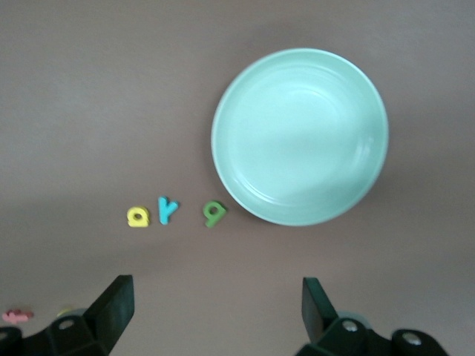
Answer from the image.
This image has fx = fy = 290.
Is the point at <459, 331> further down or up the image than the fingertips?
down
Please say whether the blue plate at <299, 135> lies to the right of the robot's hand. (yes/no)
yes
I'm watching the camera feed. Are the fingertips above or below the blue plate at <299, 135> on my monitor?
below
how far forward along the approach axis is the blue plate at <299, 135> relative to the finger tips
about 18.9 cm
